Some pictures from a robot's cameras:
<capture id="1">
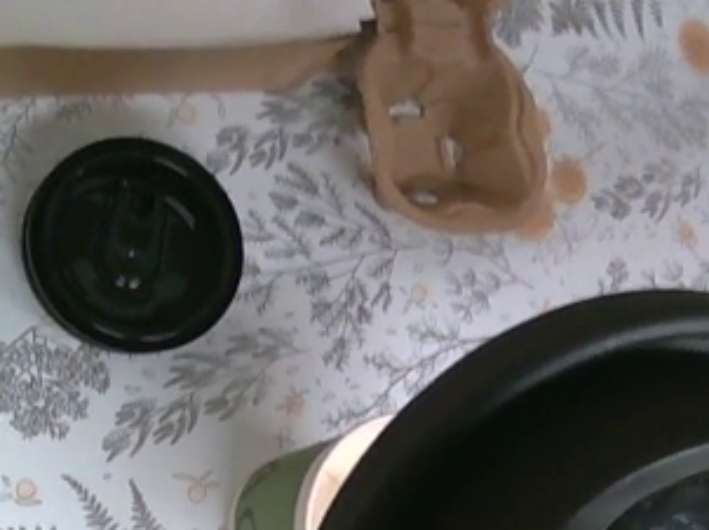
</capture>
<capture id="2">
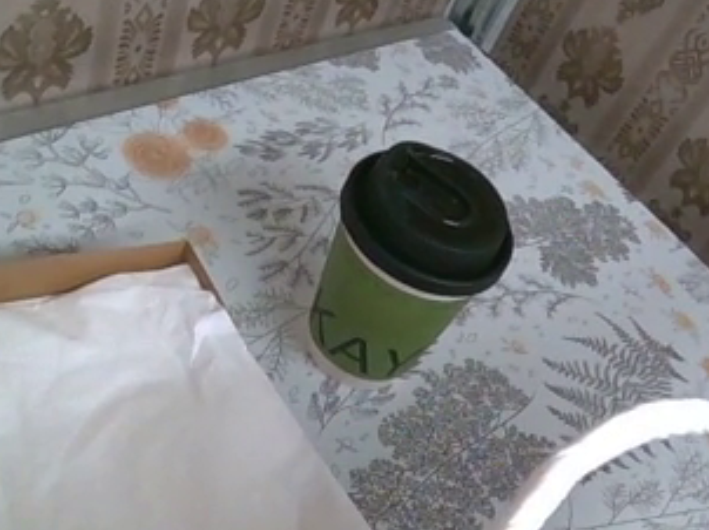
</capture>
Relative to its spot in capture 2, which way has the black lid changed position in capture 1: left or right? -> left
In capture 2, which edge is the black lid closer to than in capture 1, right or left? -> right
